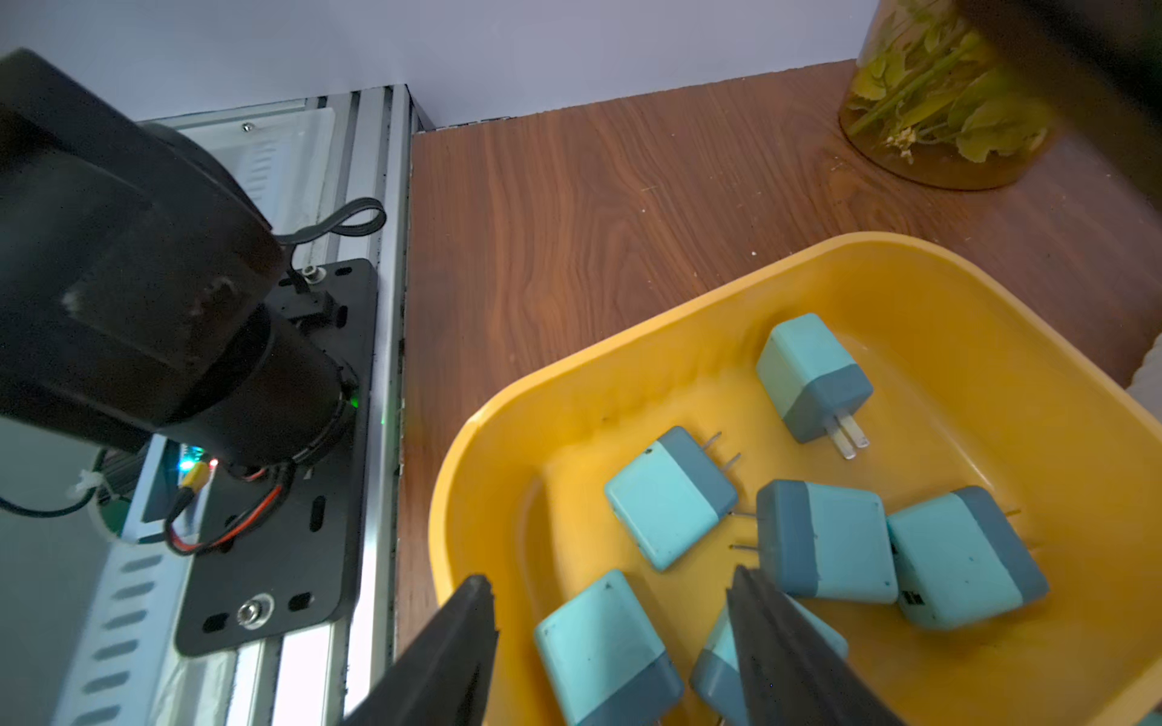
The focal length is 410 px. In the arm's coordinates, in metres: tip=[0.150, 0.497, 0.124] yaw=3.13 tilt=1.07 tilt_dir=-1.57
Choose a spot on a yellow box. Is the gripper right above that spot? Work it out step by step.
Yellow box: at (629, 352)
Where the gripper would land: (603, 623)
Offset right in the picture ≈ 0.011 m
Offset up in the picture ≈ 0.092 m
Picture right, in the arm's axes = (cos(yaw), sin(yaw)) = (cos(3.13), sin(3.13)) = (-1.000, 0.012)
Picture up, in the arm's axes = (-sin(yaw), cos(yaw)) = (-0.012, -1.000)
Move = offset right × picture right + offset up × picture up = 0.011 × (-1.000, 0.012) + 0.092 × (-0.012, -1.000) = (-0.012, -0.092) m
New position = tip + move = (0.150, 0.497) + (-0.012, -0.092) = (0.138, 0.405) m
Distance to move = √((-0.012)² + (-0.092)²) = 0.093 m
Lined up (within 0.02 m)? 0.093 ≥ 0.02, so no
